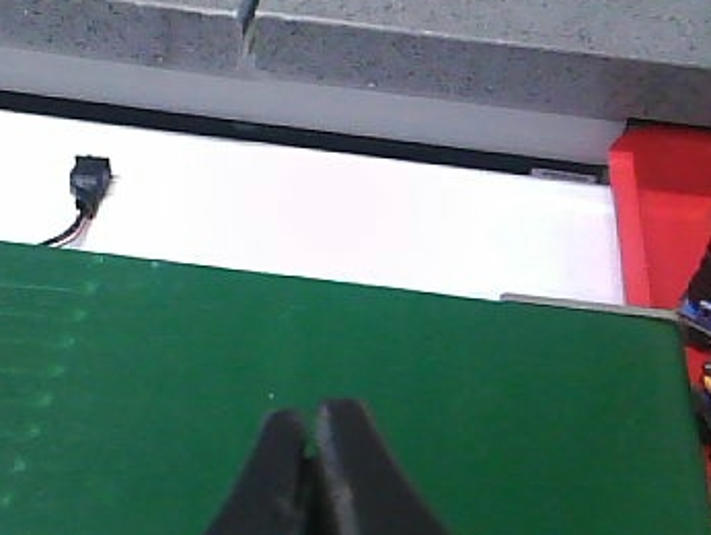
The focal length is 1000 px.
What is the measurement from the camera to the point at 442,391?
0.40 meters

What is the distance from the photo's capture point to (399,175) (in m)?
0.60

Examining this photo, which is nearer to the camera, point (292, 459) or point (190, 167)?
point (292, 459)

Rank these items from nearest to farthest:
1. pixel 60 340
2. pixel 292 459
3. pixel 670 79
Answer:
1. pixel 292 459
2. pixel 60 340
3. pixel 670 79

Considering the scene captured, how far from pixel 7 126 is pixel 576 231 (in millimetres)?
350

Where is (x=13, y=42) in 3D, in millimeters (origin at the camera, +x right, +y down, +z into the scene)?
(-202, -133, 583)

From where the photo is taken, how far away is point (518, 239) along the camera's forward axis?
0.57 m

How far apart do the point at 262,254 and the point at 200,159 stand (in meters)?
0.09

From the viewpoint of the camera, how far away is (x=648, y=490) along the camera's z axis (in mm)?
377

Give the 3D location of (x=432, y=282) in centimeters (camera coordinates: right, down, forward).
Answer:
(4.1, 0.8, 54.3)

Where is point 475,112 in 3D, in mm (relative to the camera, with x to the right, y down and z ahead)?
(70, -91, 585)

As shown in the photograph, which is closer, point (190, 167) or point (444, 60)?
point (444, 60)

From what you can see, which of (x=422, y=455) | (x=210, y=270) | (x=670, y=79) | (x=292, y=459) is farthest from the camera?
(x=670, y=79)

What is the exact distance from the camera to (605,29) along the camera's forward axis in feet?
1.80

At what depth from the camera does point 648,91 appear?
1.786 ft

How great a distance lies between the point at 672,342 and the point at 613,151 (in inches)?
7.33

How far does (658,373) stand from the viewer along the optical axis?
415 mm

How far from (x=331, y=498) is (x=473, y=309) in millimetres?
345

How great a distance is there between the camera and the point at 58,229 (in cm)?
55.5

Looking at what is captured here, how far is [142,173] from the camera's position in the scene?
0.59 m

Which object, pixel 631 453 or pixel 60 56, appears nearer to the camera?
pixel 631 453

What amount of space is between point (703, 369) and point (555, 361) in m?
0.09

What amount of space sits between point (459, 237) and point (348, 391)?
190 mm
